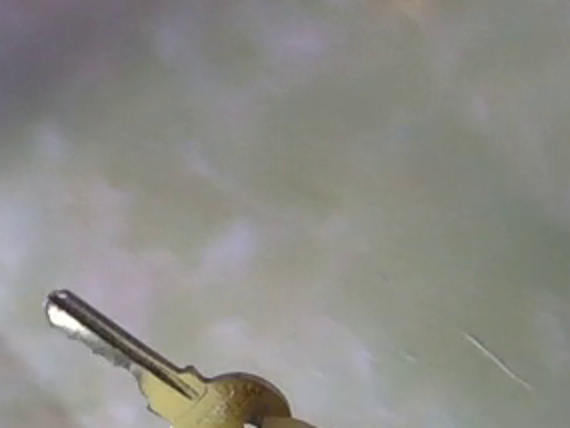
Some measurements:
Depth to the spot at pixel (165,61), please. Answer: about 0.230 m
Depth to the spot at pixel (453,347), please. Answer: about 0.171 m
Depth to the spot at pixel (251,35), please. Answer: about 0.217 m
